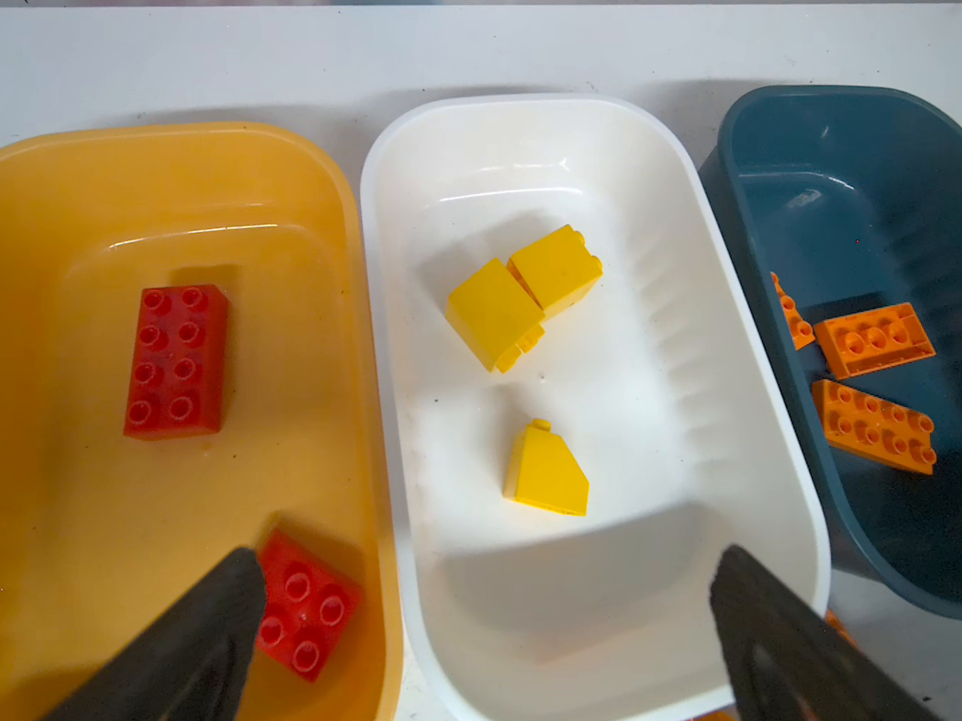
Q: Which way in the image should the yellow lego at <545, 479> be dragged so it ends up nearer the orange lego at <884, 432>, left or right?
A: Right.
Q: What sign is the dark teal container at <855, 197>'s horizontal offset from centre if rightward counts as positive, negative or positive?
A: Positive.
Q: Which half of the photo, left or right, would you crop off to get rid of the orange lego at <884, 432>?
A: Right.
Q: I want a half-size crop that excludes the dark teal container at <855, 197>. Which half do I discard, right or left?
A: Right.
